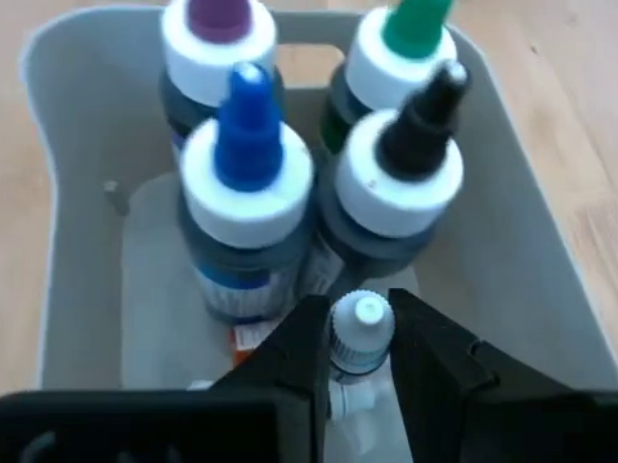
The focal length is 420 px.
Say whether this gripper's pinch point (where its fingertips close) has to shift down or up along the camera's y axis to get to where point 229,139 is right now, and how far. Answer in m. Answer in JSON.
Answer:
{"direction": "up", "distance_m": 0.035}

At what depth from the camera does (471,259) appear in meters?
0.154

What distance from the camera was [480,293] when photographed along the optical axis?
0.150 meters

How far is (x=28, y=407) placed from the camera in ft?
0.117

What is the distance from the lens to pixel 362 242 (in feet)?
0.340

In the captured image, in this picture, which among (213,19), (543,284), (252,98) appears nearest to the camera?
(252,98)

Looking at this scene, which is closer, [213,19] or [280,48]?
[213,19]

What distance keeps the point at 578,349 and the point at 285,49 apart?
0.204 m

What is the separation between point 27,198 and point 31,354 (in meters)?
0.067

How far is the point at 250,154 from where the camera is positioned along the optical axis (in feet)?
0.249

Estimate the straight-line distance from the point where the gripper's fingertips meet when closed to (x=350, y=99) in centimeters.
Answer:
5.7

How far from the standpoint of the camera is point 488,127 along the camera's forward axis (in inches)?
5.31

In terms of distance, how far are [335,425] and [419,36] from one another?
0.135 meters

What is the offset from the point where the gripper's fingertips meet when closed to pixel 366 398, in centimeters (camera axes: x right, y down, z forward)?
(0.8, 4.2, 4.4)

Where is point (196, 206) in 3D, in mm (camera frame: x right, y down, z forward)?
(-23, -5, 86)

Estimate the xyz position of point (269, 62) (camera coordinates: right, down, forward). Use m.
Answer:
(-0.010, -0.043, 0.105)

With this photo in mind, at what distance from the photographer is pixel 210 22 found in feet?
0.311

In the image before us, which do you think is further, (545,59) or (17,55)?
(545,59)

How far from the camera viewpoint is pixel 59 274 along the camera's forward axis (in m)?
0.116

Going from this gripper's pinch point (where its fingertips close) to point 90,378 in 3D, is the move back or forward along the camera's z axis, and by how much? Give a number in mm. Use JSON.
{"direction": "forward", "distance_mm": 19}

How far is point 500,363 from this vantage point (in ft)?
0.218

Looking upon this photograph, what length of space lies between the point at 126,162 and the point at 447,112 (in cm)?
13.4

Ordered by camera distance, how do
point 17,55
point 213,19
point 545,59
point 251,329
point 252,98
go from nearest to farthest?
1. point 252,98
2. point 213,19
3. point 251,329
4. point 17,55
5. point 545,59

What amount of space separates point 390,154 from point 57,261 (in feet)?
0.306

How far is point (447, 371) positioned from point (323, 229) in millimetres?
52

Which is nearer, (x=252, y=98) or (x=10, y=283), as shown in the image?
(x=252, y=98)

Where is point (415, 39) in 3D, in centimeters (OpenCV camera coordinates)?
(2.6, -4.7, 10.2)
